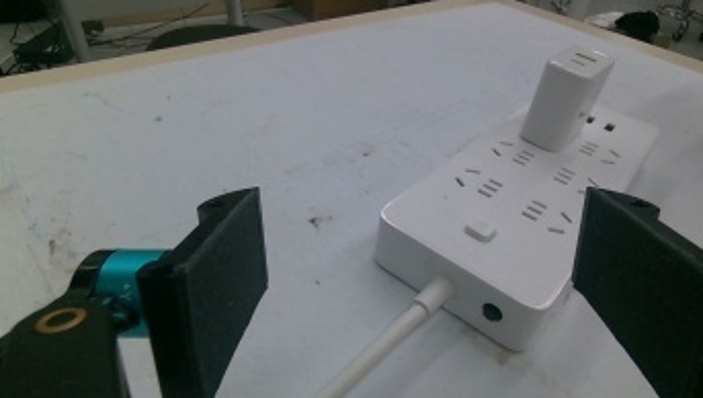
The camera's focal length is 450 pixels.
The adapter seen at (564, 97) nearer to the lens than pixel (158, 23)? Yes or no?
yes

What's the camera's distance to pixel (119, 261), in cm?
7.9

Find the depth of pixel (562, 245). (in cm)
19.8

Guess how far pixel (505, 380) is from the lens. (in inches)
6.9

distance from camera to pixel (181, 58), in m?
0.411

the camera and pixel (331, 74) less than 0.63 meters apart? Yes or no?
yes

